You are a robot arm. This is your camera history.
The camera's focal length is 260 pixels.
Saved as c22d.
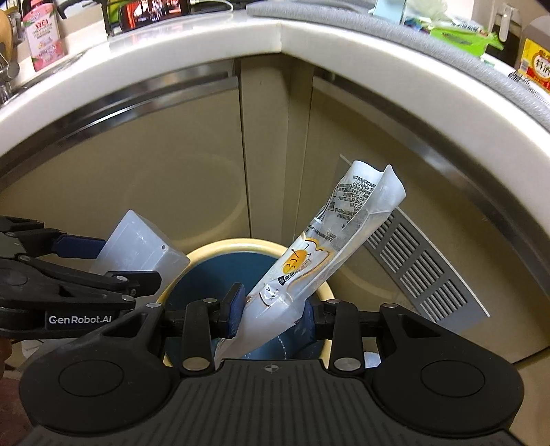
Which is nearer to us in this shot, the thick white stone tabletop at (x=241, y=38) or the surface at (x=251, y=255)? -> The thick white stone tabletop at (x=241, y=38)
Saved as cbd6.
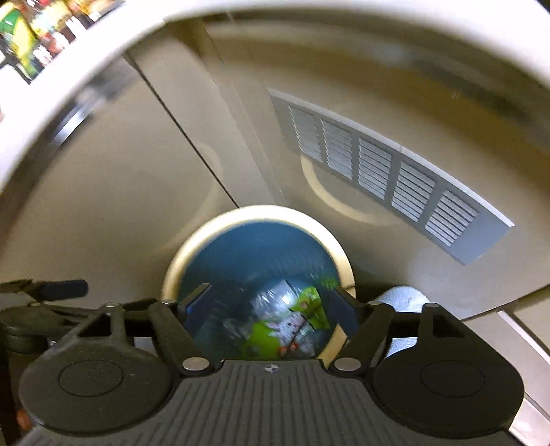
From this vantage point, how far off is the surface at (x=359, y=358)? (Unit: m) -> 0.059 meters
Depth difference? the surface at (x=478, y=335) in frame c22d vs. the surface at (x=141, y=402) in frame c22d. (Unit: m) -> 0.128 meters
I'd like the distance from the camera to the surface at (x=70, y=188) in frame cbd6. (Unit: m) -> 0.224 meters
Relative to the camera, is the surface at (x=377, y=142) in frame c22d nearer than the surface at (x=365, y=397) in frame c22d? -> No
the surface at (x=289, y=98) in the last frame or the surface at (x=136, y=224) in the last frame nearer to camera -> The surface at (x=289, y=98) in the last frame
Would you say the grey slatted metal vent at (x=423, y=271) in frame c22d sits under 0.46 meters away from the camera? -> Yes
